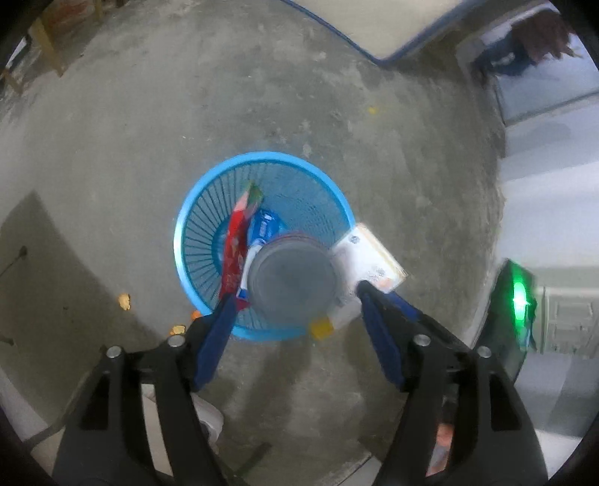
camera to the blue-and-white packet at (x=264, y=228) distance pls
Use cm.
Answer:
Estimated at 45.1 centimetres.
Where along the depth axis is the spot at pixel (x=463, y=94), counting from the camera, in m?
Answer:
It's 0.926 metres away.
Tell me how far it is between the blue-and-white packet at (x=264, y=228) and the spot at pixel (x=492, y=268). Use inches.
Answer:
Best guess: 44.2 inches.
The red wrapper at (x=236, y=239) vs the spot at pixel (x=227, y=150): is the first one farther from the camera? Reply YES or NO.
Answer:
NO
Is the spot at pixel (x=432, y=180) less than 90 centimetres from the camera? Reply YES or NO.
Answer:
YES
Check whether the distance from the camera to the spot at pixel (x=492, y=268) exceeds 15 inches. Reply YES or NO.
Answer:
YES
